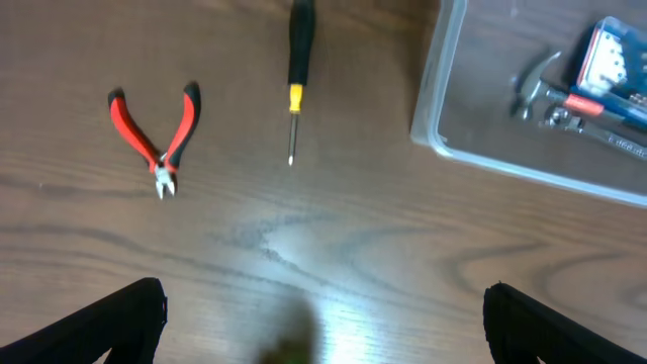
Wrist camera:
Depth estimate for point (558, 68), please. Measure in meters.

The depth of point (558, 68) is 0.316 metres.

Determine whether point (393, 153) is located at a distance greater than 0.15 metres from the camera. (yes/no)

yes

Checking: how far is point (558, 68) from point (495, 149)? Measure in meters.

Taking depth into account, point (558, 68) and point (495, 149) are 0.097 metres apart.

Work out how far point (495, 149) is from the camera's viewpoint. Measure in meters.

The camera sees point (495, 149) at a depth of 0.324 metres.

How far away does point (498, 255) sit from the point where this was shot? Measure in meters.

Looking through the camera, point (498, 255) is about 0.335 metres away.

